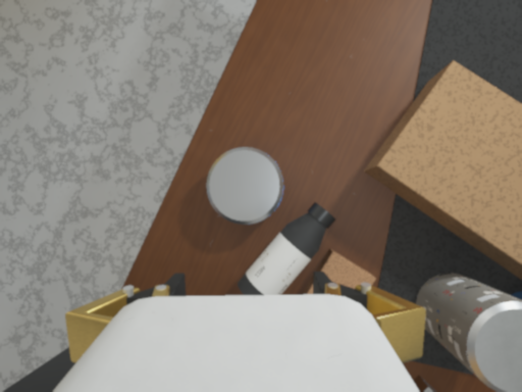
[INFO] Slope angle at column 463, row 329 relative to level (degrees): 90
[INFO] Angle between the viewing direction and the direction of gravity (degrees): 5
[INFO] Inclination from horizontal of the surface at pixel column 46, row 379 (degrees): 90
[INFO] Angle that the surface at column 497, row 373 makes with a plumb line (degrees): 90
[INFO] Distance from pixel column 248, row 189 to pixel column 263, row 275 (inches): 4
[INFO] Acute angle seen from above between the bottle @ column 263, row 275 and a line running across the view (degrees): 50
